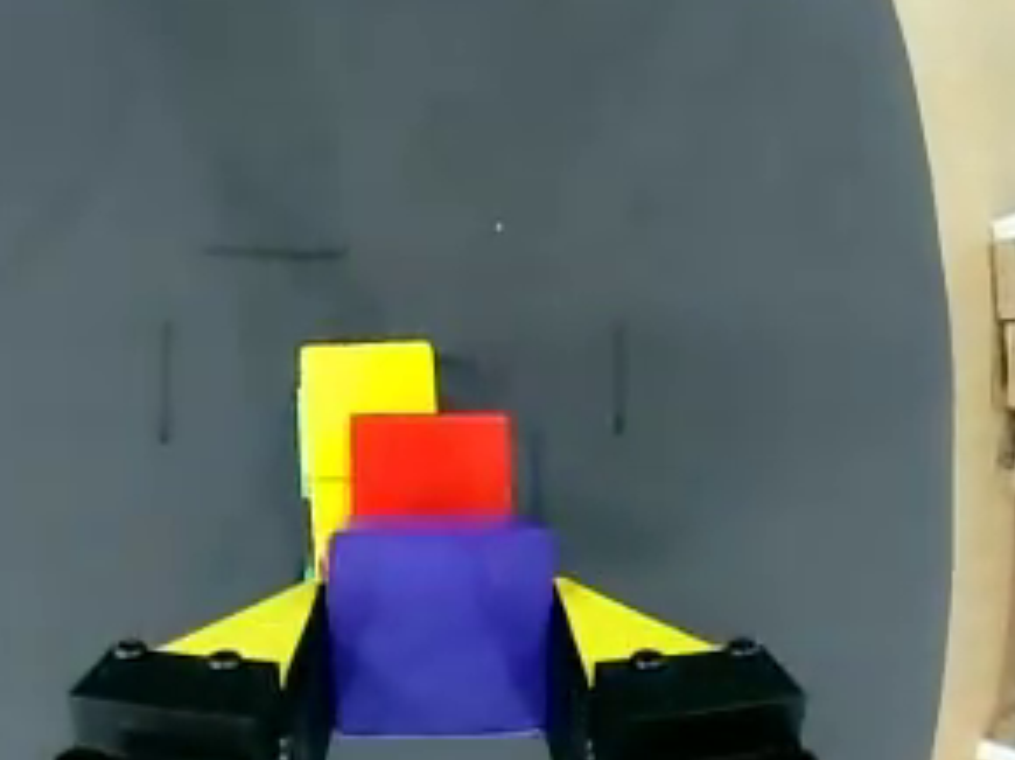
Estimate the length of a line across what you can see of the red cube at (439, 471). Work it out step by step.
Actual size ≈ 3.0 cm
Endpoints: (348, 471), (512, 471)
Size in pixels = 512 - 348 = 164 px
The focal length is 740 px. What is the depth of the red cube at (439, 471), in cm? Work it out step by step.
Depth = focal length × actual size / size in pixels = 740 × 3.0 / 164 = 13.5 cm
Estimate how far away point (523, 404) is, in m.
0.261
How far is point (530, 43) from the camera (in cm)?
28.5
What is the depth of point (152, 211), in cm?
24.7
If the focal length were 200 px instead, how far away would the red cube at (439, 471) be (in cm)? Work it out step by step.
Depth = focal length × actual size / size in pixels = 200 × 3.0 / 164 = 3.7 cm
